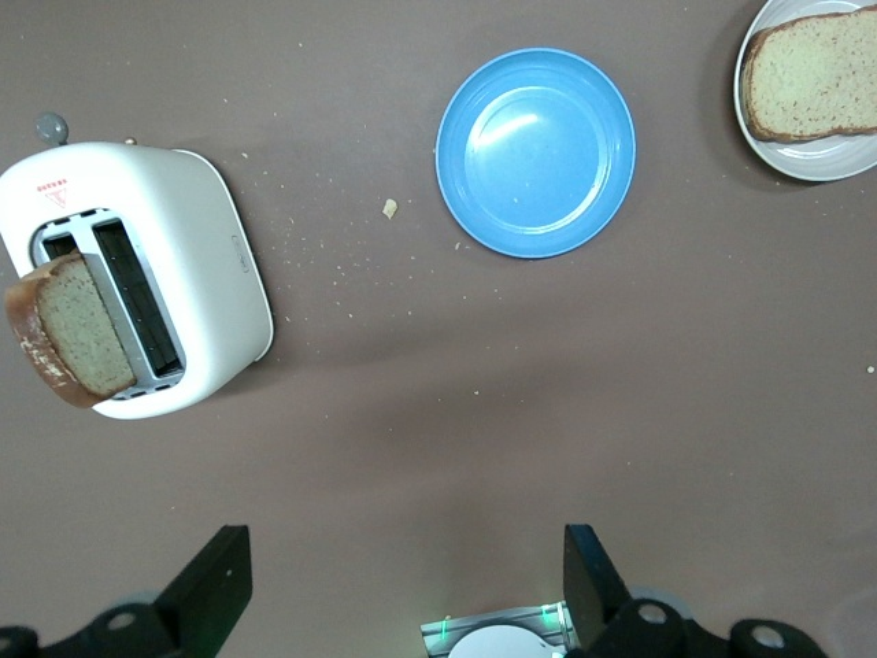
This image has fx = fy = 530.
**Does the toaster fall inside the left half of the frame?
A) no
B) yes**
B

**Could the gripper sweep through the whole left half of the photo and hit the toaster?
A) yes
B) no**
A

